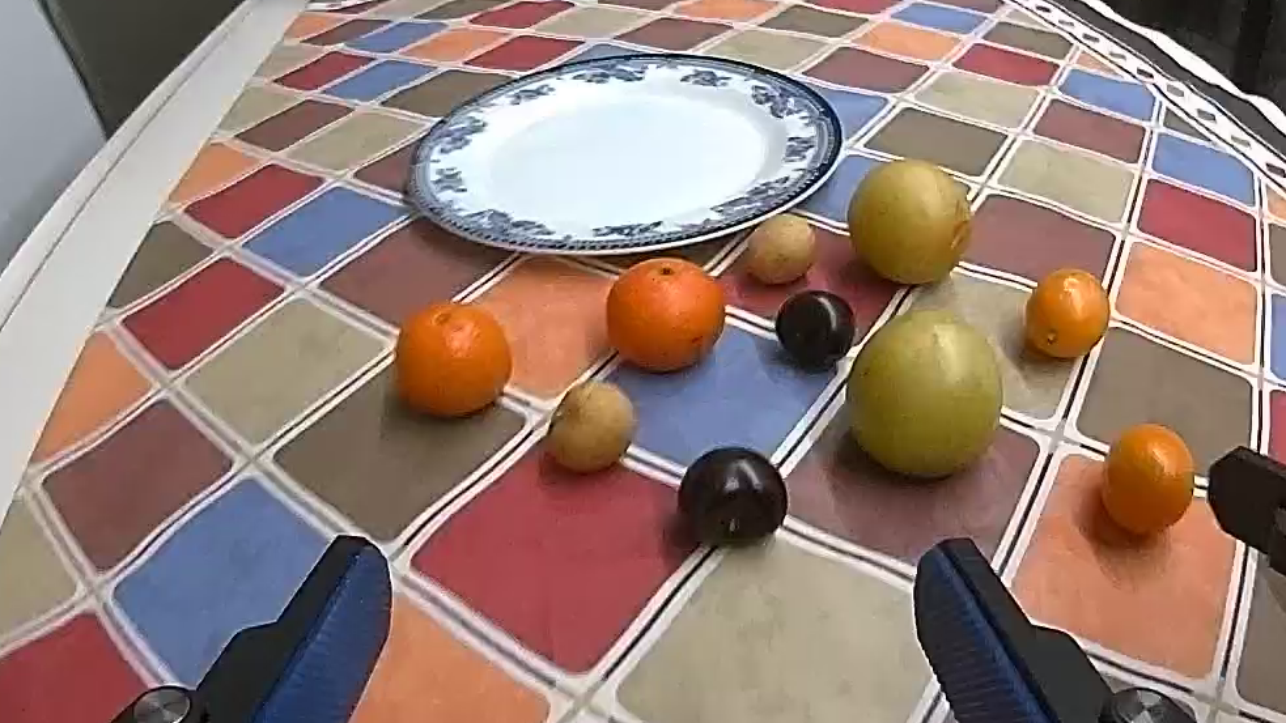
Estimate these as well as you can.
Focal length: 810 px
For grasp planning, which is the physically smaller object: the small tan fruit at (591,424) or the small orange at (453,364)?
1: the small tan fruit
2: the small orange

1

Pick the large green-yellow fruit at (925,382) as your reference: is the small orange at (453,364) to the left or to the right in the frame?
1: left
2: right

1

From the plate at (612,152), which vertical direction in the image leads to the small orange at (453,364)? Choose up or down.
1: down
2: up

1

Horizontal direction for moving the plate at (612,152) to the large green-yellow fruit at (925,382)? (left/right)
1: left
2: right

2

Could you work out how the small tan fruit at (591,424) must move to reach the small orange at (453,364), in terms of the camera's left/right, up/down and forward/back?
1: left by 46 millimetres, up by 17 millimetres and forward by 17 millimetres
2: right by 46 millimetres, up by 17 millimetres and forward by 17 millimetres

1

